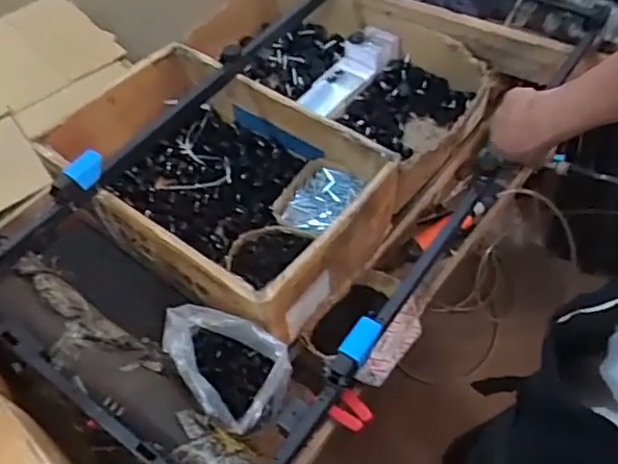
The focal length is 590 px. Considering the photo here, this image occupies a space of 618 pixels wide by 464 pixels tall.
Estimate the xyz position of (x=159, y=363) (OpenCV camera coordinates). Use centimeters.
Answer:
(-19.5, 17.2, 77.7)

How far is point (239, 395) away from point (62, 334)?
0.257 metres

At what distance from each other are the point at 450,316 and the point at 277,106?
89.7 centimetres

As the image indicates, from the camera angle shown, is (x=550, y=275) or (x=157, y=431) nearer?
(x=157, y=431)

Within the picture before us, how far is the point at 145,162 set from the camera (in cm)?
117.5

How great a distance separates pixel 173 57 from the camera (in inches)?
44.61

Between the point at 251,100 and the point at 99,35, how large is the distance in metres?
1.645

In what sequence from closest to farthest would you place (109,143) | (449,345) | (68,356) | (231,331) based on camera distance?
(68,356)
(231,331)
(109,143)
(449,345)

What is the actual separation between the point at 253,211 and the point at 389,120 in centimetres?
34.6

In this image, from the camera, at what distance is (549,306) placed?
1730mm

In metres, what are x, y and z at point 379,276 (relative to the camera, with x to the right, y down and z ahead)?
(0.116, 0.073, 0.963)

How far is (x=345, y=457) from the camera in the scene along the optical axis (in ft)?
4.737

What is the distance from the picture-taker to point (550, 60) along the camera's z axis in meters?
1.063

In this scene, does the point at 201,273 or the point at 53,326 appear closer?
the point at 53,326

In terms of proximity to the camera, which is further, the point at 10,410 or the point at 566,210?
the point at 566,210

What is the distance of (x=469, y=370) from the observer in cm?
161.4

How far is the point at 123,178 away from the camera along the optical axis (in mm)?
1097

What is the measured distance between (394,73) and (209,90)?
0.398 m

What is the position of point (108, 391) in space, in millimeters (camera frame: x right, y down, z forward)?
(-236, 188, 699)

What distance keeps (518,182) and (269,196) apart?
461 mm

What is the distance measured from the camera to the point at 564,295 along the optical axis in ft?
5.864

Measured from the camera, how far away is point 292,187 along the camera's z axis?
1.044 metres

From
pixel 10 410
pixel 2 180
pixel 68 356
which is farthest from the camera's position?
pixel 2 180
